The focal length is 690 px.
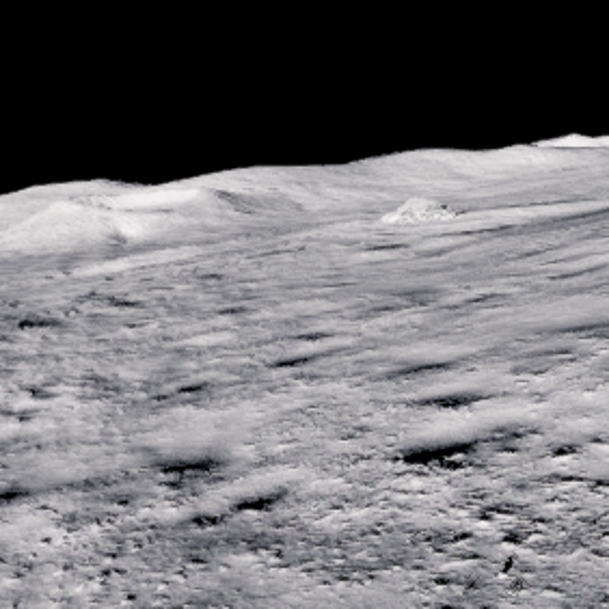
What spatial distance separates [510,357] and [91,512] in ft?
13.6

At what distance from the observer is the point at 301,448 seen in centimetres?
584

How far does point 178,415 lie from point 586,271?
19.7 ft

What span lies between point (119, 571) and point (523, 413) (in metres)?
3.22

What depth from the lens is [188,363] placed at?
10.1 meters

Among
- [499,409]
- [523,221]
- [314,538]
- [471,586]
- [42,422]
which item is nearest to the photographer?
[471,586]

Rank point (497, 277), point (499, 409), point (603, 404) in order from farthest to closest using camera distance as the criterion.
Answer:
1. point (497, 277)
2. point (499, 409)
3. point (603, 404)

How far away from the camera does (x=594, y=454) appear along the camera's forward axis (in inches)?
179

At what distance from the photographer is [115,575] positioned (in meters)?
4.24

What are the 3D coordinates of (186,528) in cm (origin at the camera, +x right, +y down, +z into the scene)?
(-87, 165, 483)

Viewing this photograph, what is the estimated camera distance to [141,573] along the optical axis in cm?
419

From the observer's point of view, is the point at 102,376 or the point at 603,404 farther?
the point at 102,376

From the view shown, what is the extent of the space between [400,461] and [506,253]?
8.49m

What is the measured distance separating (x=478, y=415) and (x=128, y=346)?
7.80 metres

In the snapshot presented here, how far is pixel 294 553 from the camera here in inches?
161

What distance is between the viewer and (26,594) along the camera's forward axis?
13.8 feet

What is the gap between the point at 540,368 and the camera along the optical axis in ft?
20.7

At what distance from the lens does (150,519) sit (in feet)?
16.8

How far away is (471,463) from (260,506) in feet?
5.01

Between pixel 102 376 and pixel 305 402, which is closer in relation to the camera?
pixel 305 402

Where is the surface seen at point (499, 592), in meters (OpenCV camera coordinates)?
(0.94, 1.42, 3.30)

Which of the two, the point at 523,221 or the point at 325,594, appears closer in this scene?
the point at 325,594

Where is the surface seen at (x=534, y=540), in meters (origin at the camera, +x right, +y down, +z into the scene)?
(1.24, 1.31, 3.76)
